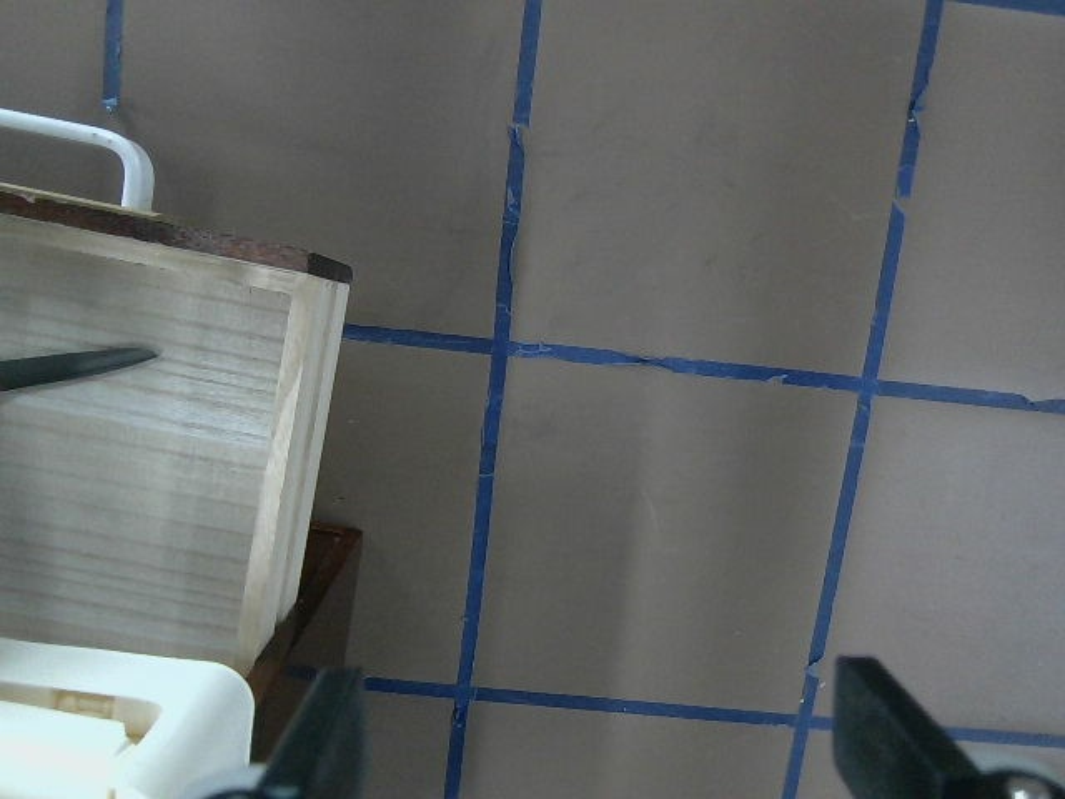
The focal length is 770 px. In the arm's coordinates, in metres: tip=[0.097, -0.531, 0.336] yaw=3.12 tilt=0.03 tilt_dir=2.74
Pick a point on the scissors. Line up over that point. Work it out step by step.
Scissors: pixel (20, 373)
Where the gripper would land: (545, 430)
Offset right in the image ~ -0.250 m
Offset up in the image ~ 0.053 m
Image right, in the arm's axes = (cos(yaw), sin(yaw)) = (cos(3.12), sin(3.12)) = (-1.000, 0.022)
Image up, in the arm's axes = (-sin(yaw), cos(yaw)) = (-0.022, -1.000)
Move = offset right * image right + offset up * image up = -0.250 * (-1.000, 0.022) + 0.053 * (-0.022, -1.000) = (0.249, -0.058) m
Goal = tip + move = (0.097, -0.531) + (0.249, -0.058) = (0.346, -0.589) m
Distance to move = sqrt(0.249**2 + (-0.058)**2) = 0.256 m
Lined up already (within 0.02 m)? 0.256 >= 0.02, so no
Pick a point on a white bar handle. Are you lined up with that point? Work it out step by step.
White bar handle: pixel (138, 182)
Where the gripper would land: (545, 430)
Offset right in the image ~ -0.175 m
Offset up in the image ~ 0.134 m
Image right, in the arm's axes = (cos(yaw), sin(yaw)) = (cos(3.12), sin(3.12)) = (-1.000, 0.022)
Image up, in the arm's axes = (-sin(yaw), cos(yaw)) = (-0.022, -1.000)
Move = offset right * image right + offset up * image up = -0.175 * (-1.000, 0.022) + 0.134 * (-0.022, -1.000) = (0.172, -0.138) m
Goal = tip + move = (0.097, -0.531) + (0.172, -0.138) = (0.269, -0.669) m
Distance to move = sqrt(0.172**2 + (-0.138)**2) = 0.221 m
Lined up (within 0.02 m)? 0.221 >= 0.02, so no
